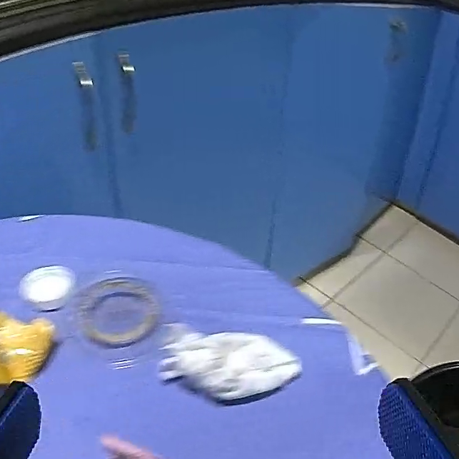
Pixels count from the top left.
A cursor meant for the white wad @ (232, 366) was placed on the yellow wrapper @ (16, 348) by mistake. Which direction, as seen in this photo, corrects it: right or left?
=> right
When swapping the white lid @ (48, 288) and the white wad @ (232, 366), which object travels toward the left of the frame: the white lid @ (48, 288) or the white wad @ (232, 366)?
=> the white wad
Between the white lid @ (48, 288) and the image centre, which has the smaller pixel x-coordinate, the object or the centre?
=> the object
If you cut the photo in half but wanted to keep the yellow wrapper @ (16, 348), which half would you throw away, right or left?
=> right
